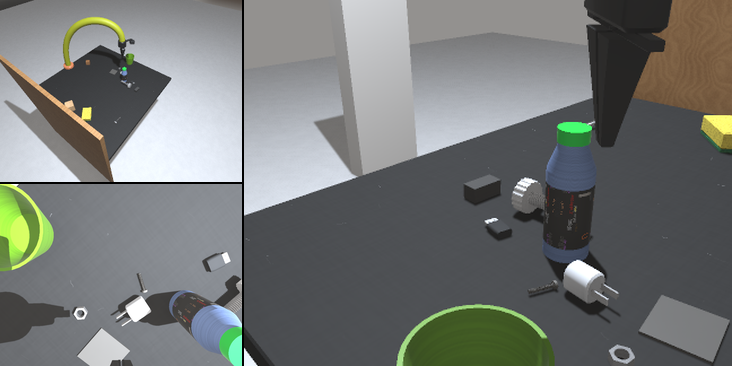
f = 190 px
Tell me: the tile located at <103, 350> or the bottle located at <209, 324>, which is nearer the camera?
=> The bottle, I think.
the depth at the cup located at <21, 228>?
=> Depth: 249 mm.
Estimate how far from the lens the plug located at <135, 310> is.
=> Maybe 247 mm.
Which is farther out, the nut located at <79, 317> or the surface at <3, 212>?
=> The nut located at <79, 317> is farther.
